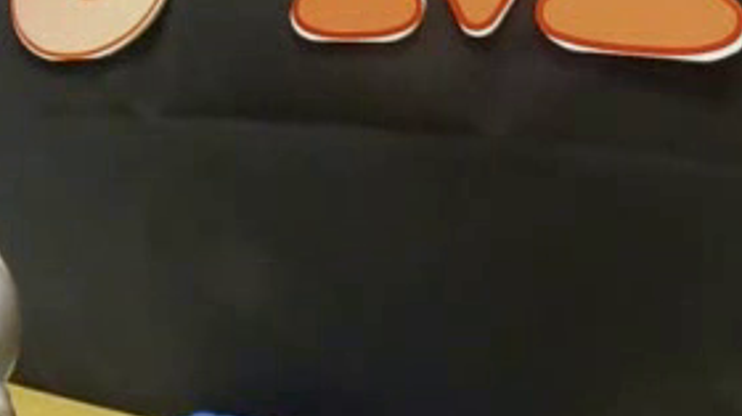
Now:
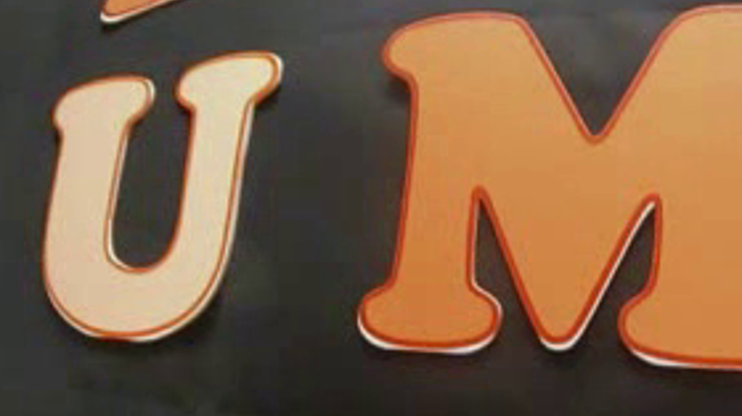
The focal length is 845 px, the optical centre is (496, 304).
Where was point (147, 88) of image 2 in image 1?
out of view
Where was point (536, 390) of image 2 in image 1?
[458, 78]
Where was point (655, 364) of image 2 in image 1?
[572, 50]
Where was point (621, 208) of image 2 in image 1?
out of view
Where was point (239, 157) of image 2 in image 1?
out of view
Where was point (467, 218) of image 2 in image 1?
out of view
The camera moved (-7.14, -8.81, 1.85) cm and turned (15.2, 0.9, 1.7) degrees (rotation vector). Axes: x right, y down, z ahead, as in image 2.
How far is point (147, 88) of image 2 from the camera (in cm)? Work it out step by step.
Match in image 1: out of view, so can't triangulate
Estimated depth ≈ 78.7 cm
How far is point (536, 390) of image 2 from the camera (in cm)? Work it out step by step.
Match in image 1: (458, 78)
Lens distortion: too large to triangulate
Estimated depth ≈ 61.6 cm
